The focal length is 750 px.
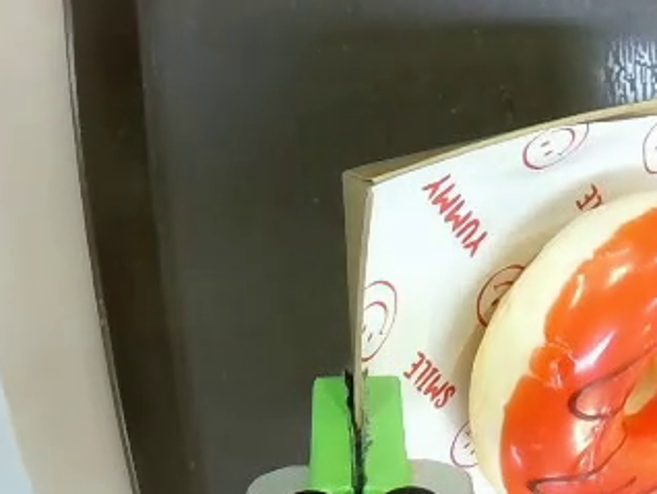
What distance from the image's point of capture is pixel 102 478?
33.8 centimetres

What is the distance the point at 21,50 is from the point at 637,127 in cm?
23.0

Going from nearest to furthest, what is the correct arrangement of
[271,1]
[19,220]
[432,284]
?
[432,284] → [271,1] → [19,220]

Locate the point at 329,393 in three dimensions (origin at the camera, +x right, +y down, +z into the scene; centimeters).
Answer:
(0.0, 2.7, 13.8)

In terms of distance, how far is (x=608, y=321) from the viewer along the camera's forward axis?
0.148 m

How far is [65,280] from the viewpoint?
30.4 centimetres

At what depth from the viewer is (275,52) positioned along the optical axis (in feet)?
0.854

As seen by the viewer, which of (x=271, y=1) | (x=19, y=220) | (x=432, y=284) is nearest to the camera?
(x=432, y=284)

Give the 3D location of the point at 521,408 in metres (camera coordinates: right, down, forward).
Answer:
(0.041, 0.035, 0.153)

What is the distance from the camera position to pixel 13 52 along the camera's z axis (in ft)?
0.893

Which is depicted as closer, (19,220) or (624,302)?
(624,302)

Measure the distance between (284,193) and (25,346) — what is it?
0.142 m

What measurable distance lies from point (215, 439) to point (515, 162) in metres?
0.220

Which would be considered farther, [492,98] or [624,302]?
[492,98]

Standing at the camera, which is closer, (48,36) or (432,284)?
(432,284)

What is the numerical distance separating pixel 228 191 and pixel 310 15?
0.237ft

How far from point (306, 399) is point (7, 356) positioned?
0.457 ft

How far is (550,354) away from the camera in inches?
5.86

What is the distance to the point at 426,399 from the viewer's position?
0.158m

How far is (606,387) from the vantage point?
15.4 cm

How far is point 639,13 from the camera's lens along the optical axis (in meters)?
0.245

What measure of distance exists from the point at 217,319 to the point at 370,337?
161mm

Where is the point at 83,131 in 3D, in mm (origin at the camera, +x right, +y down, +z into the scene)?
(-86, -40, 251)
